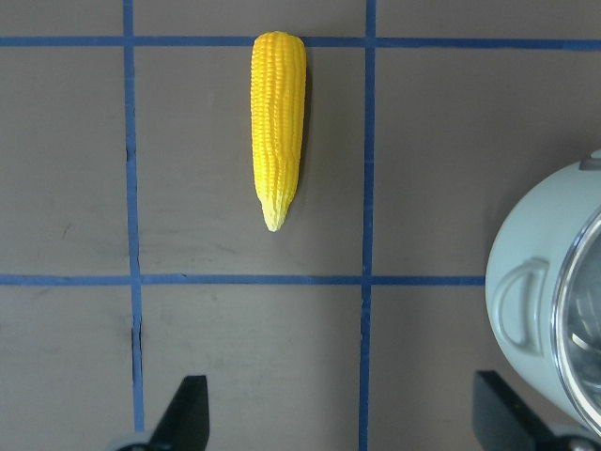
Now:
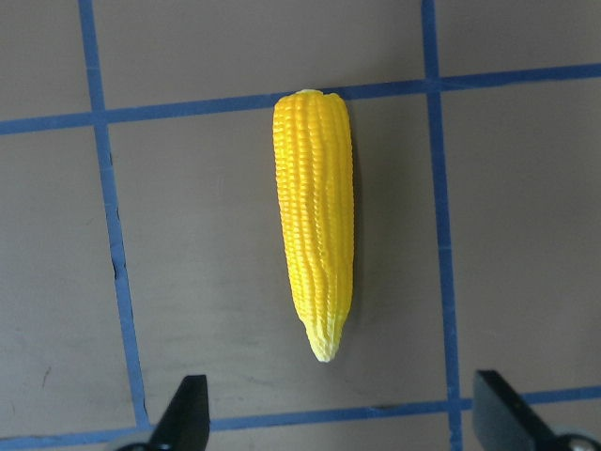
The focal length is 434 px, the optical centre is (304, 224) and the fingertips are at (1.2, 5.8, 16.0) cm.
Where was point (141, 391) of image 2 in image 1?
[136, 248]
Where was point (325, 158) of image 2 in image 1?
[285, 77]
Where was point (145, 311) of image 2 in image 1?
[146, 187]
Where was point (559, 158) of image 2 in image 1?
[456, 104]
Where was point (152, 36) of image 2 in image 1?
out of view
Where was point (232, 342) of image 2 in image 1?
[208, 217]
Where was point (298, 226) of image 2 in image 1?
[262, 124]
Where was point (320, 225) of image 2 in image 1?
[277, 124]
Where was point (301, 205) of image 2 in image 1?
[265, 109]
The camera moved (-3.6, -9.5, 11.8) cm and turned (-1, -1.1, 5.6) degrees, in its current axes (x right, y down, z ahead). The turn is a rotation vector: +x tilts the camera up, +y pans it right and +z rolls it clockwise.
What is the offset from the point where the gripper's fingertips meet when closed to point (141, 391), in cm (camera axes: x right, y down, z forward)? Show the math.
Match in image 1: (136, 248)
Lens distortion: small
With the camera's turn undone = (136, 248) rotated by (1, 1.1, -5.6) degrees = (148, 256)
Disparity in y = 256 - 391 = -135 px
Pixels from centre = 256 - 224 = 32 px
Depth = (focal length * move down - pixels from centre * move ahead) / disparity = (434 * (-9.5) - 32 * 11.8) / (-135) = (-4123 - 377.6) / (-135) = -4500.6 / (-135) = 33.3 cm
Right of the camera = (x - centre x) * depth / focal length = (141 - 304) * 33.3 / 434 = -12.5 cm
Down from the camera = (y - centre y) * depth / focal length = (391 - 224) * 33.3 / 434 = 12.8 cm
From the fingertips = (right, down, depth) - fingertips = (-12.5, 12.8, 33.3) - (1.2, 5.8, 16.0) = (-13.7, 7.0, 17.3) cm
Between the fingers? no
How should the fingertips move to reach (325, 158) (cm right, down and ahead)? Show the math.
Match in image 1: (285, 77)
Lens distortion: small
With the camera's turn undone = (285, 77) rotated by (1, 1.1, -5.6) degrees = (279, 71)
Disparity in y = 71 - 158 = -87 px
Pixels from centre = 71 - 224 = -153 px
Depth = (focal length * move down - pixels from centre * move ahead) / disparity = (434 * (-9.5) - (-153) * 11.8) / (-87) = (-4123 - (-1805.4)) / (-87) = -2317.6 / (-87) = 26.6 cm
Right of the camera = (x - centre x) * depth / focal length = (325 - 304) * 26.6 / 434 = 1.3 cm
Down from the camera = (y - centre y) * depth / focal length = (158 - 224) * 26.6 / 434 = -4.0 cm
From the fingertips = (right, down, depth) - fingertips = (1.3, -4.0, 26.6) - (1.2, 5.8, 16.0) = (0.1, -9.8, 10.6) cm
Between the fingers? no
